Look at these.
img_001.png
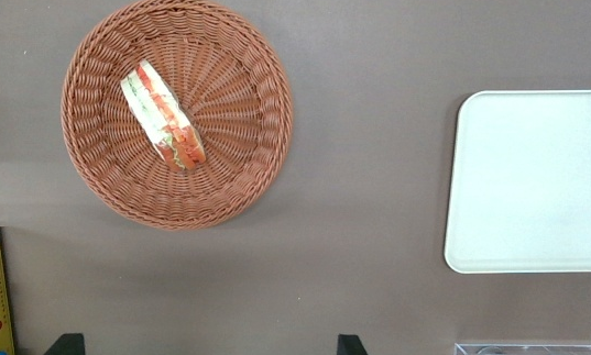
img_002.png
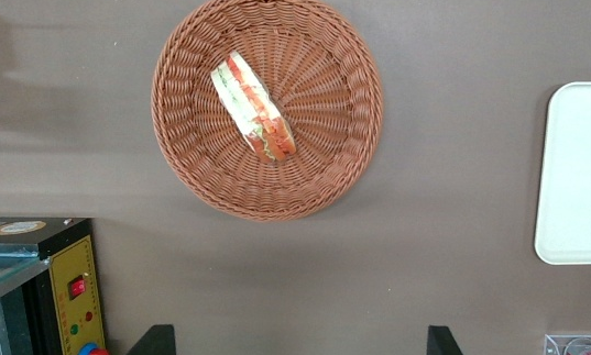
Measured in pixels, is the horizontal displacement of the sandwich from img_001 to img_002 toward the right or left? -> Right
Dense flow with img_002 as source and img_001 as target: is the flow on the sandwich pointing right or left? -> Left
